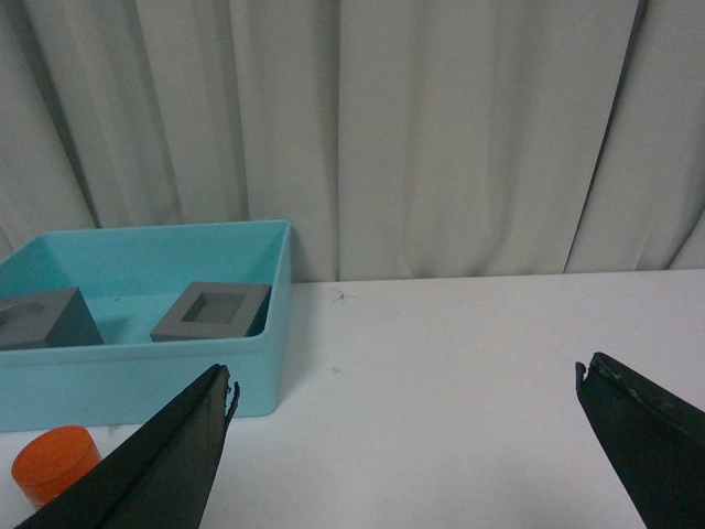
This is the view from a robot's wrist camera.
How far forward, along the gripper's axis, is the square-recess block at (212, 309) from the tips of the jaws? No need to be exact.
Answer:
~292 mm
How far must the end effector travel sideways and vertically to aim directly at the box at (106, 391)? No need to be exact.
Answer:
left by 227 mm, then down by 216 mm
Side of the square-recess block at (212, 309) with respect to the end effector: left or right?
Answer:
left
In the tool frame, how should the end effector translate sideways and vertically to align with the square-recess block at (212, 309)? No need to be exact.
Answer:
left by 154 mm, then down by 190 mm
